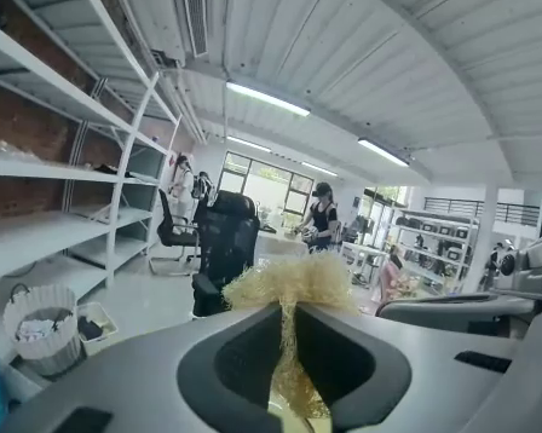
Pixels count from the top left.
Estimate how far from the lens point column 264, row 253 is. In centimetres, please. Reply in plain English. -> The estimated depth of point column 264, row 253 from the camera is 194.4 cm.
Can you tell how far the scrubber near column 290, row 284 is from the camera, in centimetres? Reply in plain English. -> The distance from the camera to the scrubber near column 290, row 284 is 10.3 cm.
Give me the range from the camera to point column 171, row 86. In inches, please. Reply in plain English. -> Point column 171, row 86 has a depth from the camera of 90.6 in.
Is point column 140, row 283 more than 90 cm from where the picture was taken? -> yes
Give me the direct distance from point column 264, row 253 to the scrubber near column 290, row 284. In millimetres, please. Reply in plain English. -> The 3D distance between point column 264, row 253 and the scrubber near column 290, row 284 comes to 1877 mm.
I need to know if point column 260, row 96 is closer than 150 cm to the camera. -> no
